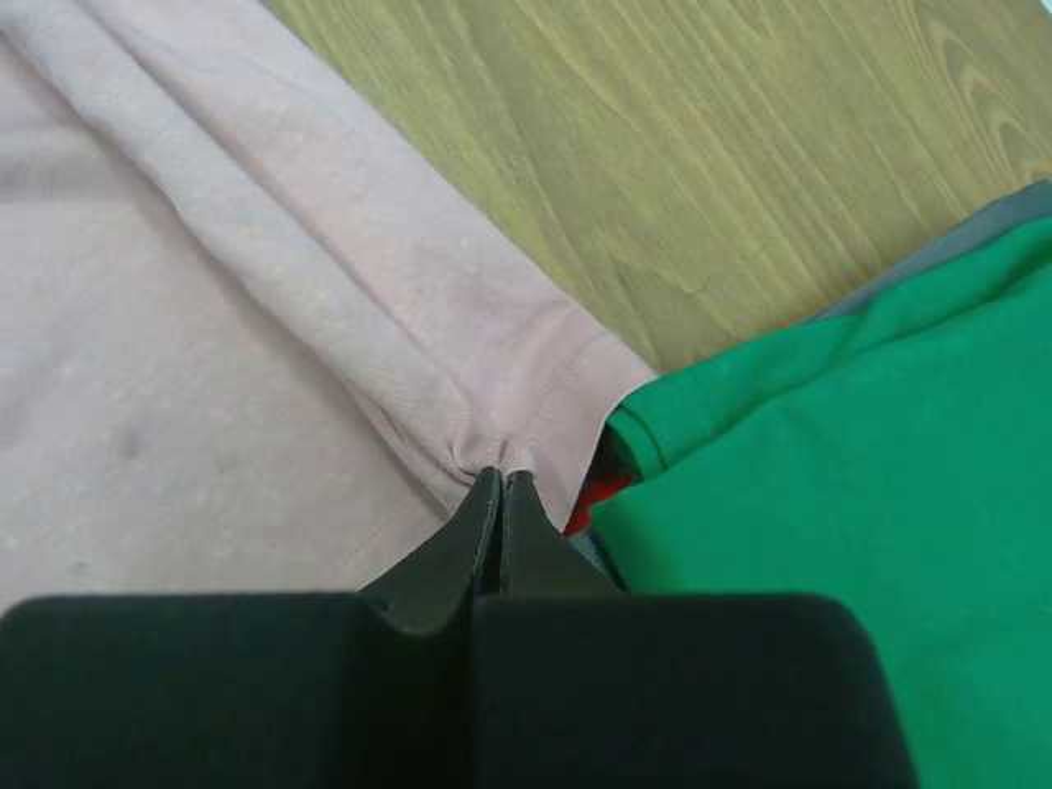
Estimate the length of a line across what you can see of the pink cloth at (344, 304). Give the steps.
True size ≈ 15.2 cm
Opposite edges: (12, 304), (574, 304)
Size in the image = 574 - 12 = 562 px
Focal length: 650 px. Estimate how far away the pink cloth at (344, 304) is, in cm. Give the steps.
Depth = focal length · true size / size in the image = 650 · 15.2 / 562 = 17.6 cm
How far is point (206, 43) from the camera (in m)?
0.189
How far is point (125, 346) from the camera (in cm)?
17.2
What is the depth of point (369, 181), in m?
0.189
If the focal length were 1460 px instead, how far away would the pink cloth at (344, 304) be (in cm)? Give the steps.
Depth = focal length · true size / size in the image = 1460 · 15.2 / 562 = 39.5 cm
